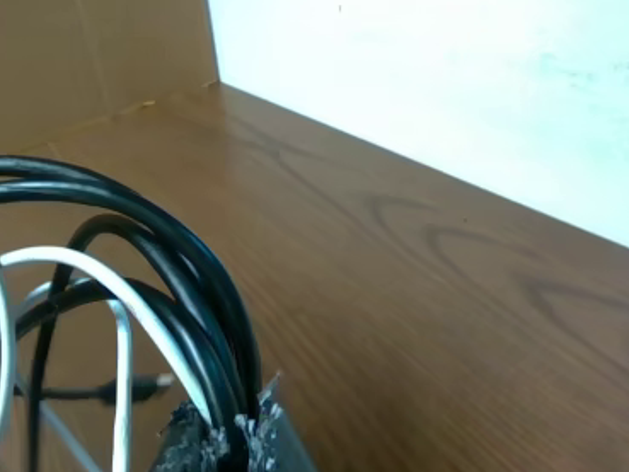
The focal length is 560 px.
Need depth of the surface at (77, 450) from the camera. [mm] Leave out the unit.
380

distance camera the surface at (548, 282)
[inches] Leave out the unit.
20.2

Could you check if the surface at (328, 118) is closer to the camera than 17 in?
No.

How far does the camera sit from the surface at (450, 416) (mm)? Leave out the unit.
400

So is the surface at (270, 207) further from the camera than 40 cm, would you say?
Yes.

